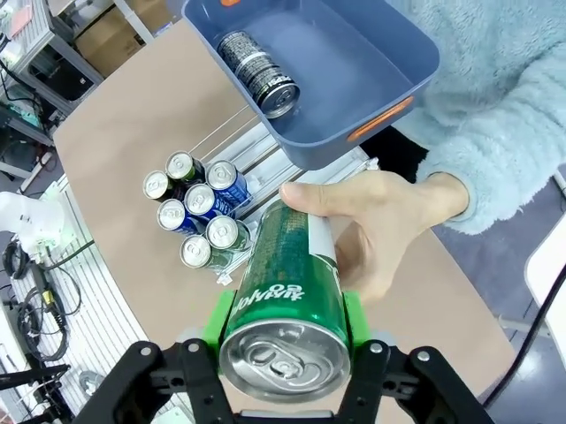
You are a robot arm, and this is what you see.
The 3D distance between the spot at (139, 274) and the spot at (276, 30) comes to 21.7 inches.
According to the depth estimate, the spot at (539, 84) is 10.6 inches from the camera.
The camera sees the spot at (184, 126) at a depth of 27.1 inches.
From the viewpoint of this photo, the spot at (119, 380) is 3.3 inches away.
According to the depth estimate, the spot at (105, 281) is 31.2 inches from the camera.
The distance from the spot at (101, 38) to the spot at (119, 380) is 81.0 inches.
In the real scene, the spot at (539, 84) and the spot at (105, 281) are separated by 40.2 inches, point to point.
